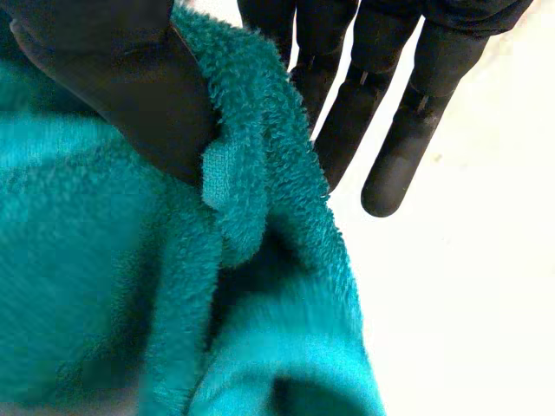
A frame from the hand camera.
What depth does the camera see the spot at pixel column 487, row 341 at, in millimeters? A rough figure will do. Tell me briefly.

Somewhere near 518mm.

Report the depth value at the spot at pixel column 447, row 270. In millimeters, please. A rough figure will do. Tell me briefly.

Roughly 545mm.

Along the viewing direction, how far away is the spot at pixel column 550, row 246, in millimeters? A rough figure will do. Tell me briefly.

It's about 476mm away.

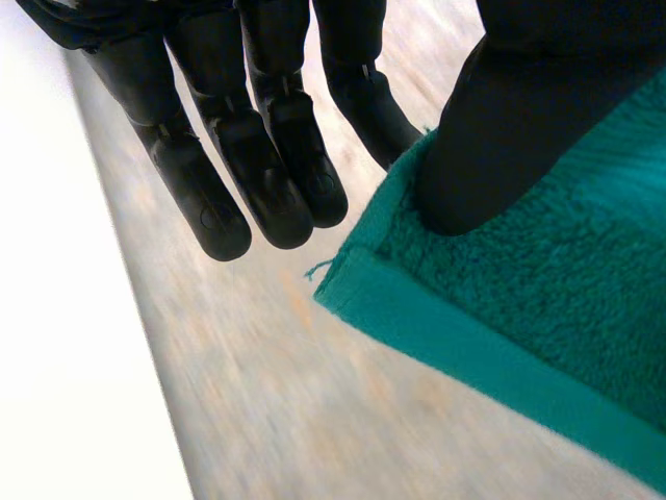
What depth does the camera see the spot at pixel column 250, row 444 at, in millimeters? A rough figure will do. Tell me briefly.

Somewhere near 534mm.

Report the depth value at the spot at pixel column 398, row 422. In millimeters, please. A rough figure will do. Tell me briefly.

Roughly 496mm.

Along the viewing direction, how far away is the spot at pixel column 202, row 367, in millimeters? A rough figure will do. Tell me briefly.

It's about 589mm away.

